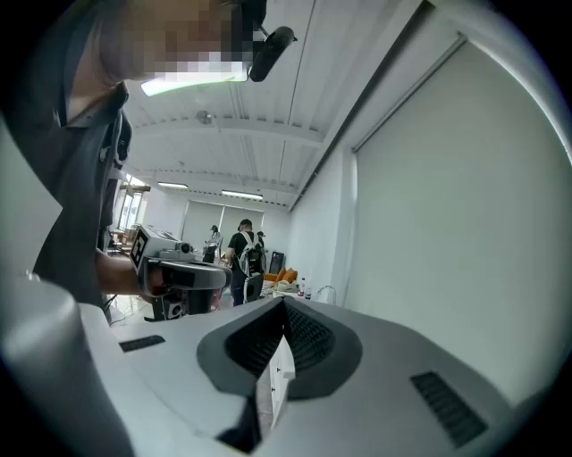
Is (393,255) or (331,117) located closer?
(393,255)

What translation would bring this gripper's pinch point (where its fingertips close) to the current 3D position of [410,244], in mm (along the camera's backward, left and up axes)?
(-524, -749, -48)

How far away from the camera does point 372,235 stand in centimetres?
100.5

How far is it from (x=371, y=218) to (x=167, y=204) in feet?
20.78

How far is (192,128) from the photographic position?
1.39 meters

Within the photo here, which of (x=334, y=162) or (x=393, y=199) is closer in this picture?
(x=393, y=199)

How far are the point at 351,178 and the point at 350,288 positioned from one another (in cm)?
114.1

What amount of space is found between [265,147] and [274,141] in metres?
0.24

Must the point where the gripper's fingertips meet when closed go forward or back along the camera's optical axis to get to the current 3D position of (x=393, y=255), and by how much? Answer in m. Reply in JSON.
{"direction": "forward", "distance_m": 0.640}

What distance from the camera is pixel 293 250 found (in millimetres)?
3357

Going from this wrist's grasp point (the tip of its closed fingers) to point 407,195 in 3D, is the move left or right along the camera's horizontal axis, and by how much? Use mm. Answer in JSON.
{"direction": "right", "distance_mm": 795}

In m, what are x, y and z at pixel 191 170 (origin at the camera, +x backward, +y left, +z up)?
(-3.031, 2.524, 1.511)

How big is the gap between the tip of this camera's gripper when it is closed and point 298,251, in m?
2.73

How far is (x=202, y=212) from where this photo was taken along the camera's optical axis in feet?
15.21

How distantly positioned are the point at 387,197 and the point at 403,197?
0.16 m

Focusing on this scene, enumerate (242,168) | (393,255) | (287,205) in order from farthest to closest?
(287,205)
(242,168)
(393,255)

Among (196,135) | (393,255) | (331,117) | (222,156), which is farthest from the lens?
(222,156)

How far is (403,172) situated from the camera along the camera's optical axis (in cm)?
72.1

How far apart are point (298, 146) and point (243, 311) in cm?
229.2

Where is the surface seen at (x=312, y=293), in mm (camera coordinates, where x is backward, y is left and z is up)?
(-1553, -326, -819)

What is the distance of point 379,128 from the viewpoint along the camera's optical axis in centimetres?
95.1

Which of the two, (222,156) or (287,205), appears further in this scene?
(287,205)

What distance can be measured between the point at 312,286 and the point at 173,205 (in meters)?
5.62

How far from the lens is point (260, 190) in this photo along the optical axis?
12.666 feet

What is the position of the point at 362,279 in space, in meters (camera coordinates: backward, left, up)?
(-1.007, -0.644, -0.445)

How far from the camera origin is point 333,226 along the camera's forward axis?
4.451 feet

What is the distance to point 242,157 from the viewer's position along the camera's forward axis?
2378 mm
